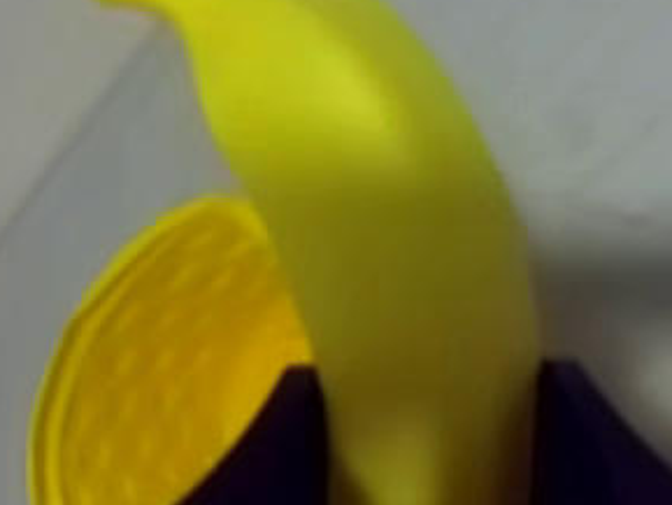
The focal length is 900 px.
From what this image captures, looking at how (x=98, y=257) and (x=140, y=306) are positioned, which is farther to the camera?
(x=98, y=257)

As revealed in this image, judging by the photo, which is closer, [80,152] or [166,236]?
[166,236]

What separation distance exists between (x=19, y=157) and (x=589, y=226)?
342 mm

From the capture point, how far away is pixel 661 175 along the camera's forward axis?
1.097ft

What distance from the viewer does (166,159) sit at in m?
0.483

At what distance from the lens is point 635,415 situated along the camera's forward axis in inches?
13.28

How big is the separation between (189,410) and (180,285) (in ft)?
0.285

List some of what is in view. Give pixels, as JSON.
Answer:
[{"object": "banana", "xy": [356, 175]}]

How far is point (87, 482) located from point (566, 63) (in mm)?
271

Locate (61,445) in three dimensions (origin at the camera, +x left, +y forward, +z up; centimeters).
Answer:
(11.7, 36.5, -8.2)

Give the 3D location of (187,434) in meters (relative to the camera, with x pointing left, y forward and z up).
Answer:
(0.071, 0.418, -0.086)

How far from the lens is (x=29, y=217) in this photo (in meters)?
0.543

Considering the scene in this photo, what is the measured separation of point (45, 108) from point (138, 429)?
0.207 m

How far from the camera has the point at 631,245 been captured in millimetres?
341

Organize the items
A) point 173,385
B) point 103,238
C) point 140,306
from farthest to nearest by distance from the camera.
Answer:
point 103,238
point 173,385
point 140,306

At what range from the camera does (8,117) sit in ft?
1.603

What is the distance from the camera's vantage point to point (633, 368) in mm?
339

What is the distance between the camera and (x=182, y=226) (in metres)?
0.308
